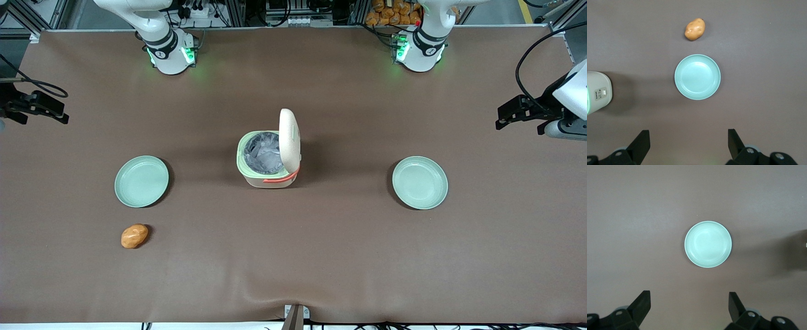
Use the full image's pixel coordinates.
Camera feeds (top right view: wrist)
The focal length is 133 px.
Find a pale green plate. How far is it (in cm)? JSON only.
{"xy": [697, 77], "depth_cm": 58.3}
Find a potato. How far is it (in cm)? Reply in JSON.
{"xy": [694, 29], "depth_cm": 50.6}
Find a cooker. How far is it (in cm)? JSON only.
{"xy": [597, 94], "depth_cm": 48.6}
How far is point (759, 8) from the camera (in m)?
0.547
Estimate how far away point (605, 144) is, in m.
0.635
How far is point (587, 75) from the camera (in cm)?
48.3
